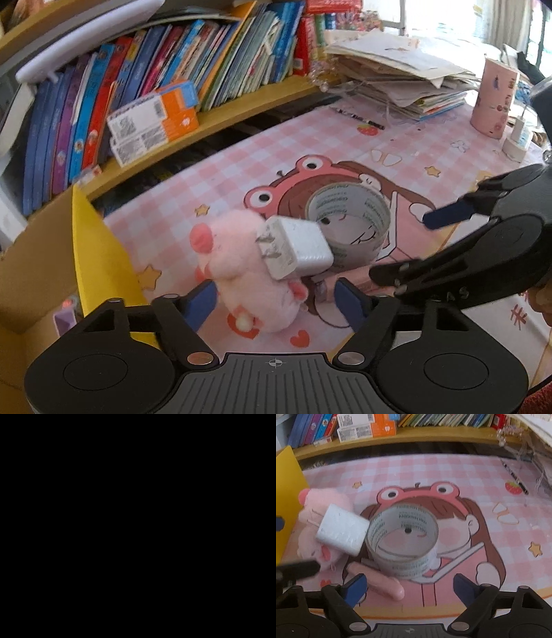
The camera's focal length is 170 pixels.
Seen from the camera, which is farther off, the spot at pixel (460, 455) or the pink bar at (377, 583)?
Answer:
spot at pixel (460, 455)
Seen from the camera, which is farther off, the spot at pixel (496, 567) or the spot at pixel (325, 414)?
Answer:
spot at pixel (325, 414)
Seen from the camera, which is farther off, the spot at pixel (448, 493) or the spot at pixel (472, 425)?
Answer:
spot at pixel (472, 425)
Seen from the camera, which is farther off, the spot at pixel (455, 501) or the spot at pixel (387, 627)?
Answer:
spot at pixel (455, 501)
